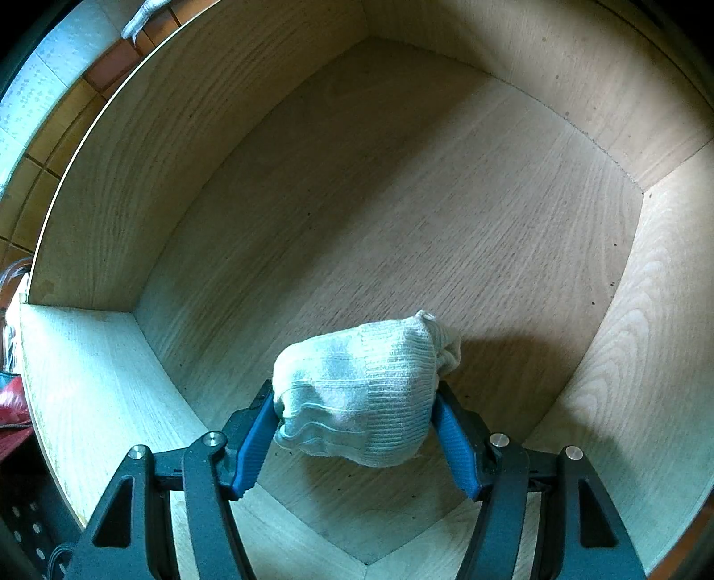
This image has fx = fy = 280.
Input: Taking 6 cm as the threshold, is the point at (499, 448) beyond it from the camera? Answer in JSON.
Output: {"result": true}
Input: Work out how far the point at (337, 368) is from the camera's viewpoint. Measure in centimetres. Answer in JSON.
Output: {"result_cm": 11.1}
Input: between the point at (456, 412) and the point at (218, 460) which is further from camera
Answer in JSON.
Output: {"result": "point at (456, 412)"}
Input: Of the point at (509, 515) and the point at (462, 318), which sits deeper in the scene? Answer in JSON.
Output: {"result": "point at (462, 318)"}
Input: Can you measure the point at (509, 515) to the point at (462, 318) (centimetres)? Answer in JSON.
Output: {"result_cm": 12.4}
